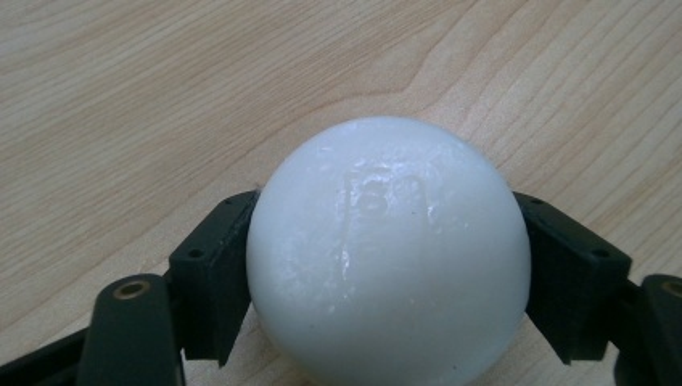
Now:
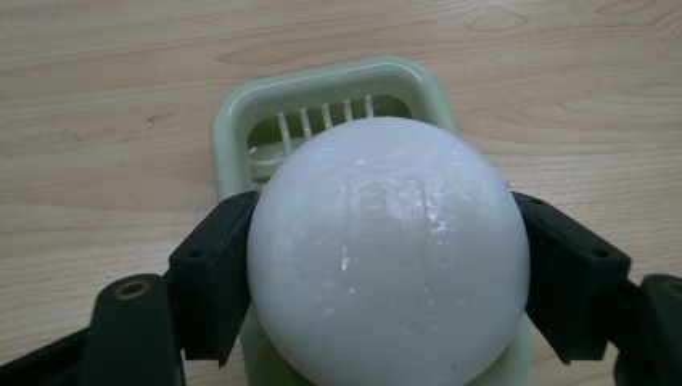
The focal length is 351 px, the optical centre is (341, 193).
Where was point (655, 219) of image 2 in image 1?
[41, 170]
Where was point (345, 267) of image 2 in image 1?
moved
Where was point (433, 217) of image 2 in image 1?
moved
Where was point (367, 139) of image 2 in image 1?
moved
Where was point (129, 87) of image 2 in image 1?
out of view
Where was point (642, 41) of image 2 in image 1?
out of view
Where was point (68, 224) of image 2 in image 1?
out of view
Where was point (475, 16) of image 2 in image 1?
out of view
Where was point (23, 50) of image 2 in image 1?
out of view
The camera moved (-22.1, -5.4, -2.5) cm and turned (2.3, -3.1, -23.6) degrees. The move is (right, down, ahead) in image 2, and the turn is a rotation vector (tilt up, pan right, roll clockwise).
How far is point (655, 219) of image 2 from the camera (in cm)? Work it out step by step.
Match in image 1: (41, 170)
Lens distortion: small
Corrected for the turn = (41, 170) rotated by (-2.3, 3.1, 23.6) degrees = (104, 76)
Parallax in x = 104 - 655 = -551 px
Pixels from centre = 104 - 341 = -237 px
Depth = (focal length · move right - pixels from centre · move ahead) / parallax = (351 · (-22.1) - (-237) · (-2.5)) / (-551) = (-7757.1 - 592.5) / (-551) = -8349.6 / (-551) = 15.2 cm
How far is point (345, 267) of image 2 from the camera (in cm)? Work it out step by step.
Match in image 1: it moved, so can't triangulate
Depth by eye ≈ 6.9 cm
